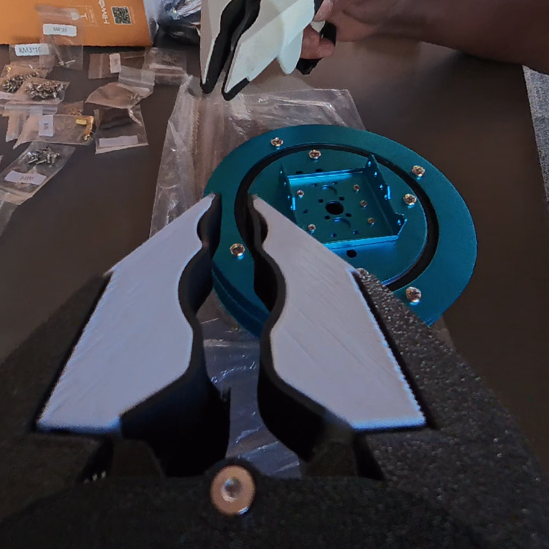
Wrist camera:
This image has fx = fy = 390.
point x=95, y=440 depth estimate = 6 cm
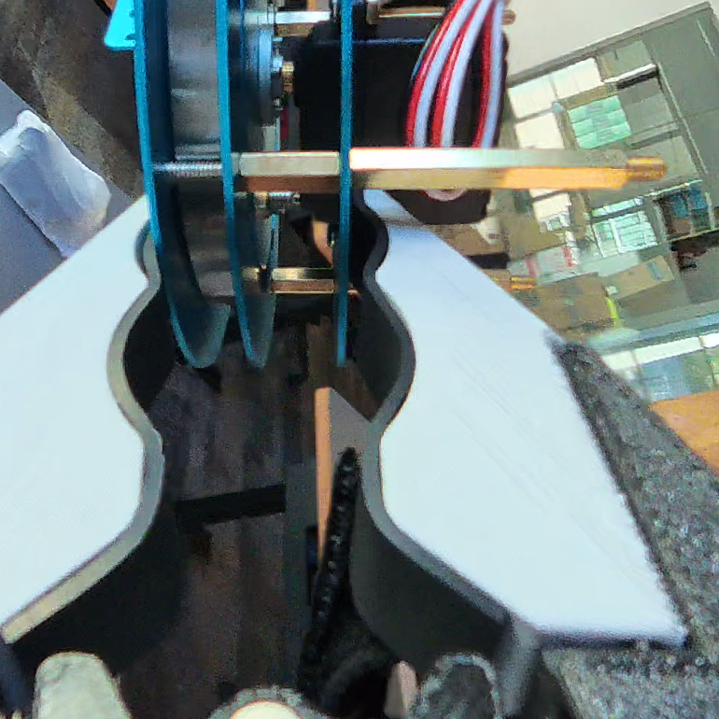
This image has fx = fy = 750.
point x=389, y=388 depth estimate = 11 cm
